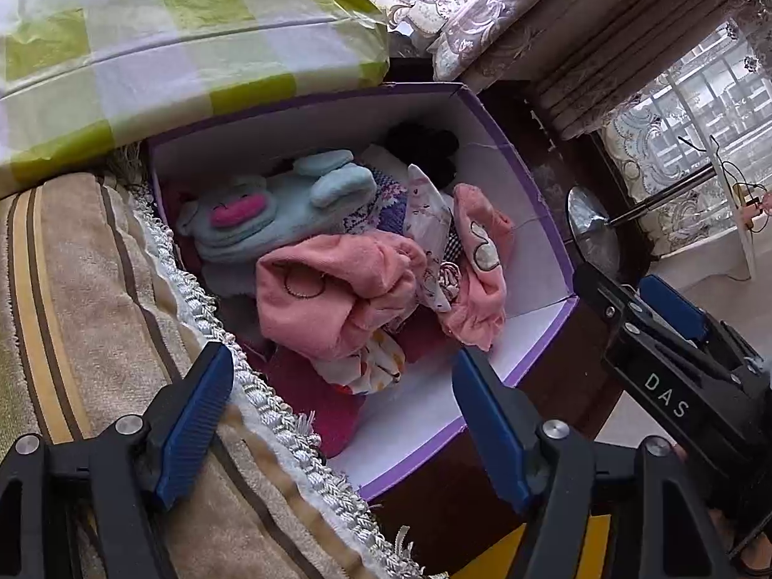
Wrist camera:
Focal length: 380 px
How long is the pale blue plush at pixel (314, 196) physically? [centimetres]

11.7 centimetres.

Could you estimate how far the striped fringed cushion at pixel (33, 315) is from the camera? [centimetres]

9.5 centimetres.

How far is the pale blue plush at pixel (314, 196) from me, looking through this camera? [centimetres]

22.9 centimetres.

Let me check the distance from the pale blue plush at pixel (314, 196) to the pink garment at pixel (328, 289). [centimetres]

5.6 centimetres.

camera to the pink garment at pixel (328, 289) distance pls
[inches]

8.9 inches.

